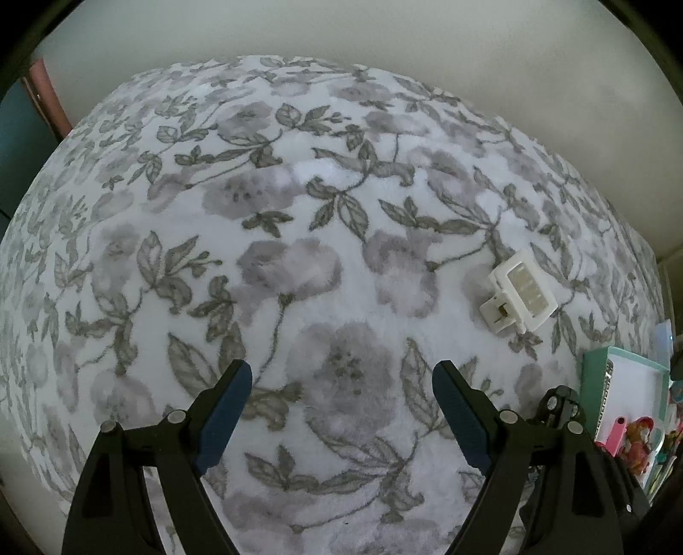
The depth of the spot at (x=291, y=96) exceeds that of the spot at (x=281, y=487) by 4.3 in.
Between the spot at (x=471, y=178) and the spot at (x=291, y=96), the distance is 8.3 in.
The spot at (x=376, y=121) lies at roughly 8.6 in from the camera.
